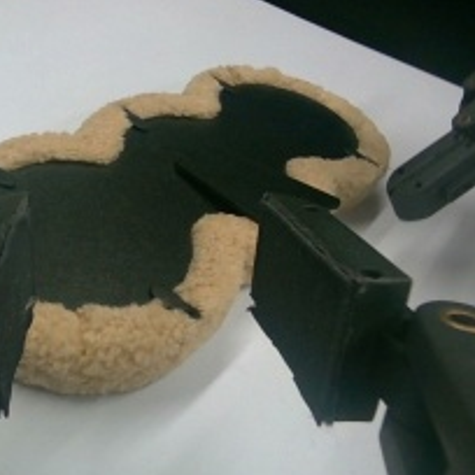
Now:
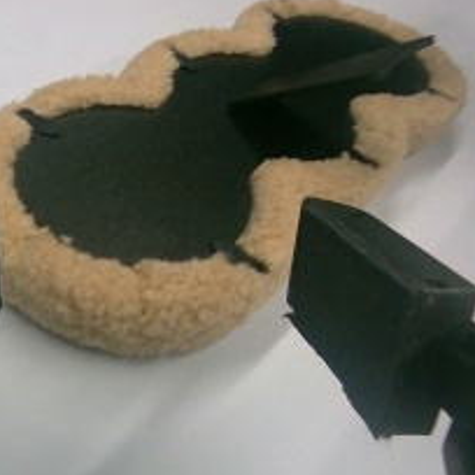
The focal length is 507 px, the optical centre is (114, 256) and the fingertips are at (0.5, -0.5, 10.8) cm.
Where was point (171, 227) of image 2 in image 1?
[114, 274]
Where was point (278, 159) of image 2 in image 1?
[216, 214]
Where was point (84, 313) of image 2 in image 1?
[28, 353]
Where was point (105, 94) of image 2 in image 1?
[61, 150]
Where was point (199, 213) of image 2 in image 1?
[141, 262]
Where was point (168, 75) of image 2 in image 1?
[121, 134]
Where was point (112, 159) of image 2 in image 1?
[64, 210]
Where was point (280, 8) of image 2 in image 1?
[227, 76]
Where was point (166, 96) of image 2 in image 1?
[117, 153]
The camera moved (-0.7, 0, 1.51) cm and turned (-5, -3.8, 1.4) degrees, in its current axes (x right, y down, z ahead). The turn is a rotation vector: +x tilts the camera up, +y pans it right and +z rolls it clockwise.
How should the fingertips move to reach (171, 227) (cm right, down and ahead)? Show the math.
Match in image 1: (114, 274)
Lens distortion: small
Without the rotation = (114, 274) rotated by (5, 3.8, -1.4) degrees = (148, 229)
Shift in x = 148 - 171 = -23 px
Pixels from centre = 148 - 114 = 34 px
Depth = (focal length * move right - pixels from centre * move ahead) / shift = (507 * (-0.7) - 34 * 1.51) / (-23) = (-354.9 - 51.34) / (-23) = -406.24 / (-23) = 17.7 cm
Right of the camera = (x - centre x) * depth / focal length = (171 - 114) * 17.7 / 507 = 2.0 cm
Down from the camera = (y - centre y) * depth / focal length = (227 - 256) * 17.7 / 507 = -1.0 cm
Offset = (right, down, depth) - fingertips = (2.0, -1.0, 17.7) - (0.5, -0.5, 10.8) = (1.5, -0.5, 6.9) cm
Would the fingertips close on that exact spot? no
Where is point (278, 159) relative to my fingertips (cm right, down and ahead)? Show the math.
Match in image 1: (216, 214)
Lens distortion: small
Without the rotation = (216, 214) rotated by (5, 3.8, -1.4) degrees = (251, 165)
Shift in x = 251 - 278 = -27 px
Pixels from centre = 251 - 114 = 137 px
Depth = (focal length * move right - pixels from centre * move ahead) / shift = (507 * (-0.7) - 137 * 1.51) / (-27) = (-354.9 - 206.87) / (-27) = -561.77 / (-27) = 20.8 cm
Right of the camera = (x - centre x) * depth / focal length = (278 - 114) * 20.8 / 507 = 6.7 cm
Down from the camera = (y - centre y) * depth / focal length = (159 - 256) * 20.8 / 507 = -4.0 cm
Offset = (right, down, depth) - fingertips = (6.7, -4.0, 20.8) - (0.5, -0.5, 10.8) = (6.2, -3.5, 10.0) cm
Would the fingertips close on that exact spot? no
